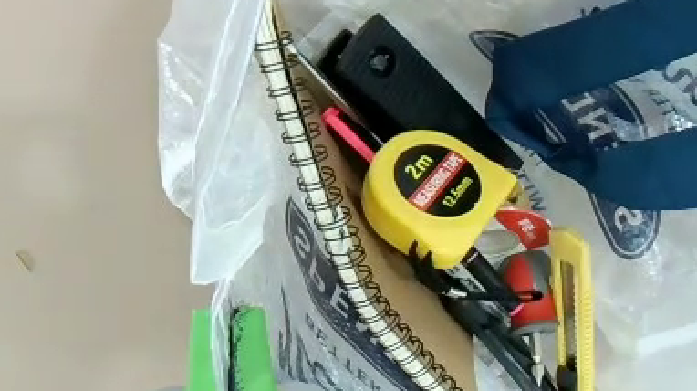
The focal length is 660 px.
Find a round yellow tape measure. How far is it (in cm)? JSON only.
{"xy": [435, 192], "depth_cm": 25.0}
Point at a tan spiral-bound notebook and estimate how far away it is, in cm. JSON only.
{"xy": [369, 285], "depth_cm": 20.5}
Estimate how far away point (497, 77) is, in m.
0.27
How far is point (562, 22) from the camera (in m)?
0.22
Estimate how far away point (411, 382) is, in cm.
21.6
